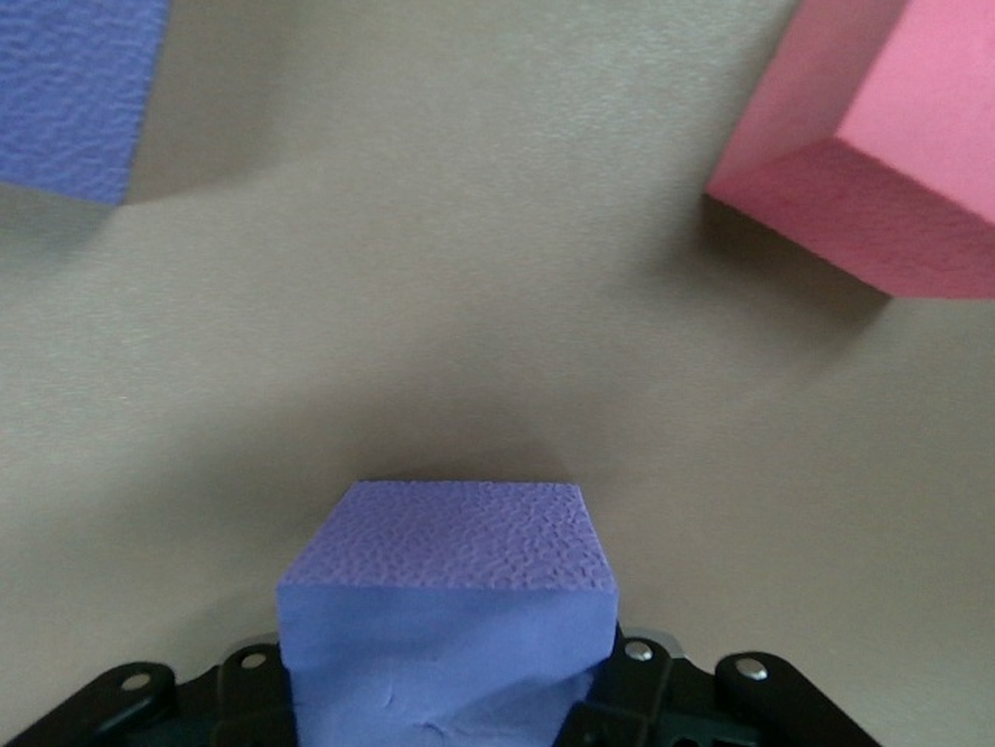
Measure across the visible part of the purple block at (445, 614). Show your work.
True span ≈ 5.9 cm
Endpoints: (279, 614), (616, 614)
Span in the image = 616 − 279 = 337 px
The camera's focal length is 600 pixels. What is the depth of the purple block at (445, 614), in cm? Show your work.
Depth = focal length × true span ÷ span in the image = 600 × 5.9 ÷ 337 = 10.5 cm
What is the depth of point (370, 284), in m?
0.155
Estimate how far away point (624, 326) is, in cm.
15.8
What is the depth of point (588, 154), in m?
0.152
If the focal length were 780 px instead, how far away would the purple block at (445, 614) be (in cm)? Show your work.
Depth = focal length × true span ÷ span in the image = 780 × 5.9 ÷ 337 = 13.7 cm
